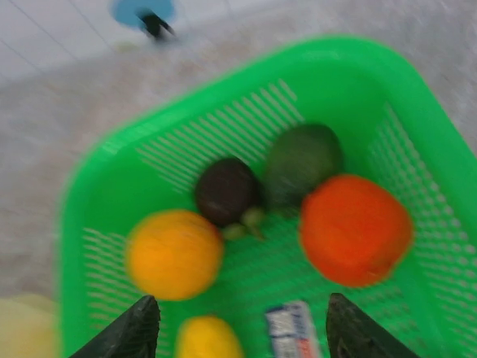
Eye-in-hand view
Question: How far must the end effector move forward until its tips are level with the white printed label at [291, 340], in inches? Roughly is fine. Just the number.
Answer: 4

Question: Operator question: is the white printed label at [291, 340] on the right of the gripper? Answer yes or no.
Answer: yes

